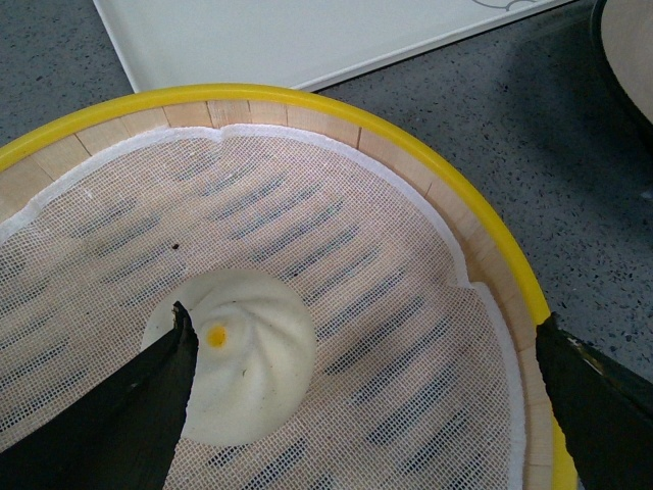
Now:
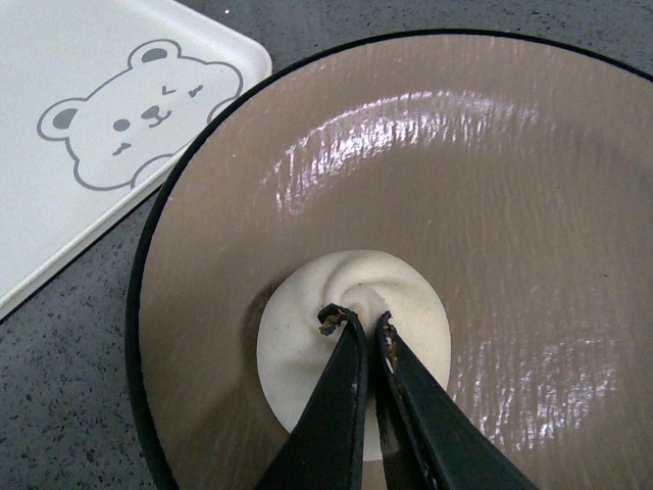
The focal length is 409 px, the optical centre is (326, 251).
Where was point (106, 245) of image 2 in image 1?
[487, 38]
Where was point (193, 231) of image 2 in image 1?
[619, 19]
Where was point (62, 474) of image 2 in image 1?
[470, 138]
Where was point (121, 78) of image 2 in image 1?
out of view
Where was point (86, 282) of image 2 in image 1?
[475, 53]
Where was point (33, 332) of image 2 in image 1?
[442, 66]
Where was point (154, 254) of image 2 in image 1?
[607, 18]
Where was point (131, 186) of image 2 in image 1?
[506, 9]
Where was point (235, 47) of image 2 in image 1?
out of view
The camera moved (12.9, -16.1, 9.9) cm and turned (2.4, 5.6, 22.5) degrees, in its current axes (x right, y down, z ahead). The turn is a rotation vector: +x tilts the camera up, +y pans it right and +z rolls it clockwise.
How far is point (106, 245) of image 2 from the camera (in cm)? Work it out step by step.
In image 1: (487, 38)
Lens distortion: small
Corrected for the turn = (487, 38) rotated by (-2.4, -5.6, -22.5) degrees = (355, 28)
Disparity in x = 355 - 106 = 249 px
Pixels from centre = 355 - 326 = 29 px
Depth = (focal length * move right - pixels from centre * move ahead) / disparity = (409 * 12.9 - 29 * 9.9) / 249 = (5276.1 - 287.1) / 249 = 4989 / 249 = 20.0 cm
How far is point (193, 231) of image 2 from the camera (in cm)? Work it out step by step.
In image 1: (619, 19)
Lens distortion: small
Corrected for the turn = (619, 19) rotated by (-2.4, -5.6, -22.5) degrees = (460, -28)
Disparity in x = 460 - 193 = 267 px
Pixels from centre = 460 - 326 = 134 px
Depth = (focal length * move right - pixels from centre * move ahead) / disparity = (409 * 12.9 - 134 * 9.9) / 267 = (5276.1 - 1326.6) / 267 = 3949.5 / 267 = 14.8 cm
